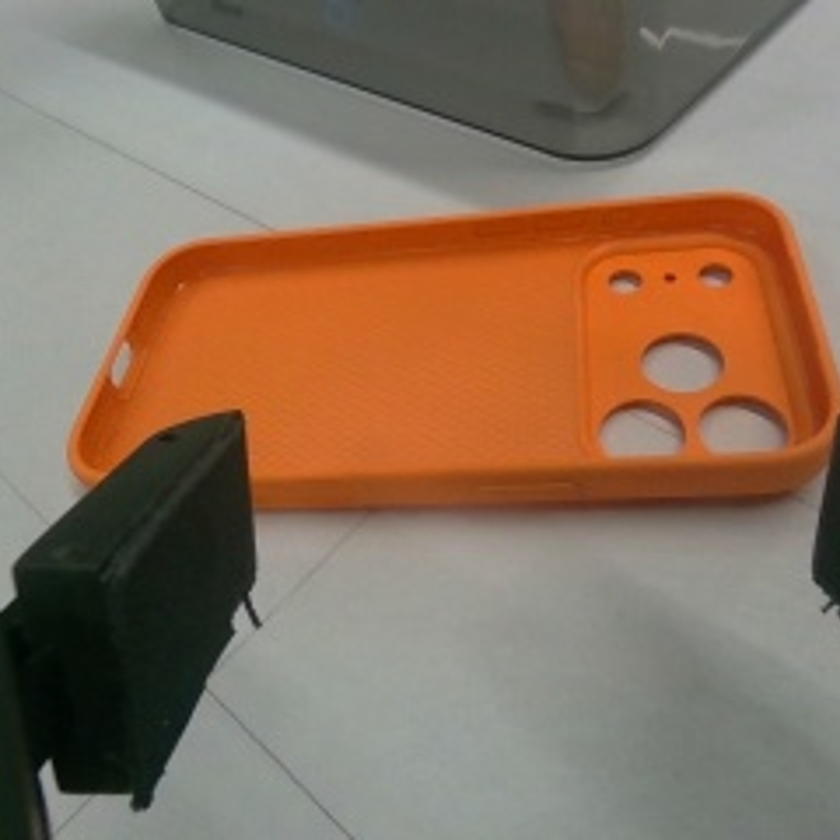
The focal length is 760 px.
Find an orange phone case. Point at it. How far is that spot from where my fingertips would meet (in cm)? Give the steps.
Where the fingertips would meet: at (523, 477), depth ≈ 11.2 cm
Orange phone case: at (432, 355), depth ≈ 16.9 cm
Ahead = object depth − fingertip depth = 16.9 − 11.2 = 5.7 cm
Right of the fingertips ≈ -1.6 cm
Down from the fingertips ≈ -2.3 cm
Total distance = √(ahead² + right² + down²) = √(5.7² + (-1.6)² + (-2.3)²) = 6.4 cm
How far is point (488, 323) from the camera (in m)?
0.172
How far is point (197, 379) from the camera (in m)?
0.176
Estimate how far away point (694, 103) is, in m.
0.218
